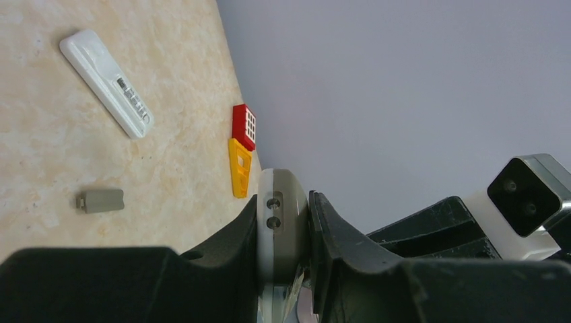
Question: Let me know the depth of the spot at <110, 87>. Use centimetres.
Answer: 33.5cm

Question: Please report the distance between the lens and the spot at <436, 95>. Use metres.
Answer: 0.739m

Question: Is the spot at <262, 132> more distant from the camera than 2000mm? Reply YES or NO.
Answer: NO

